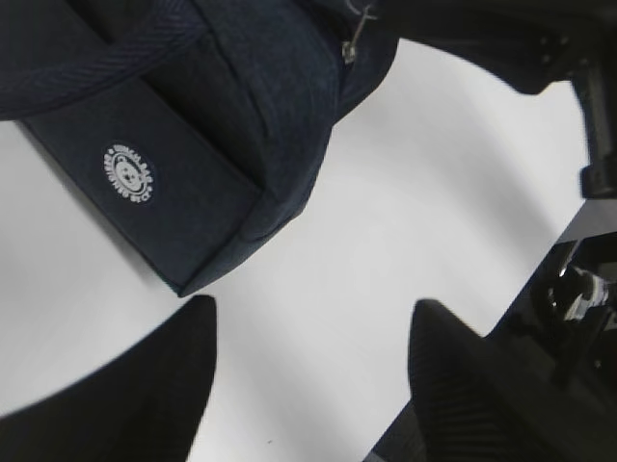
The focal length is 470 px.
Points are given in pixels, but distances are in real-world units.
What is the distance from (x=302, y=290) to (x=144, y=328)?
132 millimetres

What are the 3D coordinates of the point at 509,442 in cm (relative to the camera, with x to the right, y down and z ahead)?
(2.9, 3.2, 6.8)

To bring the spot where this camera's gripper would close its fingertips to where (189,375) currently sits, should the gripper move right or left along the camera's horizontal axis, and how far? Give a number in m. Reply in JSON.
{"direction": "left", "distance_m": 0.026}

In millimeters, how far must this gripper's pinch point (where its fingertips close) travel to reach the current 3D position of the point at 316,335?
295

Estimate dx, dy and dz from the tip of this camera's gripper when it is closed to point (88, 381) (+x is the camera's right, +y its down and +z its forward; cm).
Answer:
(-3.7, -0.5, -4.5)

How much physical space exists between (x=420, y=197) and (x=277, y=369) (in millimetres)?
226

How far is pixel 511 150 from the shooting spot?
56.5 centimetres

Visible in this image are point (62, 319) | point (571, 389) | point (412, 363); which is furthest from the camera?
point (571, 389)

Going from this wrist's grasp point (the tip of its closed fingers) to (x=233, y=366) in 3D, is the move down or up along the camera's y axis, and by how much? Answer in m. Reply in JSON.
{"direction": "down", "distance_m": 0.086}

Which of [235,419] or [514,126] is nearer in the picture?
[235,419]

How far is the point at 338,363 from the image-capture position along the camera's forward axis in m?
0.409

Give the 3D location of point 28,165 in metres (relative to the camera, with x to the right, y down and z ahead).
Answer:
(-0.199, -0.036, 0.340)

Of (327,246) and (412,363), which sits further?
(327,246)

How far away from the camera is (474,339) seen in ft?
0.317

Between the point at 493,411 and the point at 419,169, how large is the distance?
440mm

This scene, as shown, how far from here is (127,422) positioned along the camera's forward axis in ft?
0.211

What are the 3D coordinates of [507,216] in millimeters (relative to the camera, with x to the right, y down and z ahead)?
(223, 1, 534)

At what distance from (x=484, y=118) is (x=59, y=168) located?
1.474 ft

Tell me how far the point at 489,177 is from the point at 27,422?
0.537 metres

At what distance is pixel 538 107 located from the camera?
2.004 feet

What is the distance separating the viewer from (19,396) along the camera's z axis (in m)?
0.309

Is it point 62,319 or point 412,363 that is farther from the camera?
point 62,319

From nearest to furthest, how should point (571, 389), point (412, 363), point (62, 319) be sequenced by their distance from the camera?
point (412, 363) → point (62, 319) → point (571, 389)

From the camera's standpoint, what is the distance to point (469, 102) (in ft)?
1.826

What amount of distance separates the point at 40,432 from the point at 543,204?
59.3 cm

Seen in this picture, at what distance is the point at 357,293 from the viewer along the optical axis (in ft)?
1.420

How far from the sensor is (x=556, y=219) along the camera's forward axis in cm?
56.7
